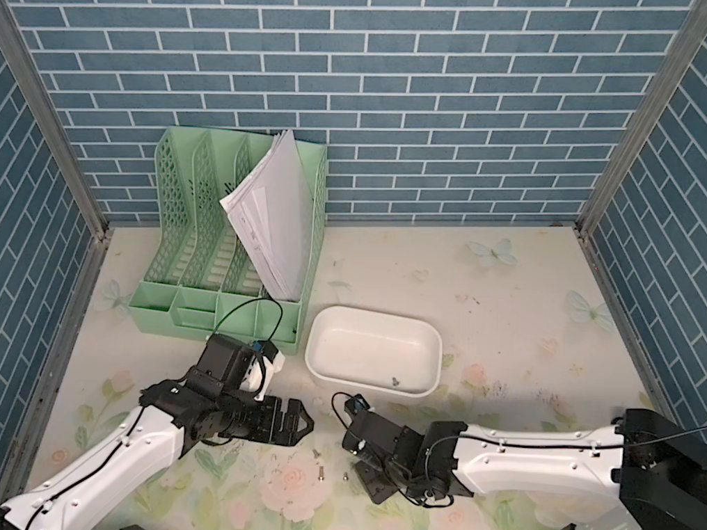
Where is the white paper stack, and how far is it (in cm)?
(271, 211), 92.7 cm
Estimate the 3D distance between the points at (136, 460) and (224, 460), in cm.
38.0
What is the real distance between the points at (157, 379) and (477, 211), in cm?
81.8
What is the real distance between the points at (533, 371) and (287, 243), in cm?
53.8
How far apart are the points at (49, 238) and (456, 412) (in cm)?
87.7
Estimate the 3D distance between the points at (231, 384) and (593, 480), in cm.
42.3
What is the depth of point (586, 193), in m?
1.206
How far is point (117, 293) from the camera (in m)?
1.103
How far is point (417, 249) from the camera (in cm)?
118.3
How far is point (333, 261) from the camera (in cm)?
116.0
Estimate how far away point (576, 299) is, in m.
1.104
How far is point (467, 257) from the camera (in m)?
1.184
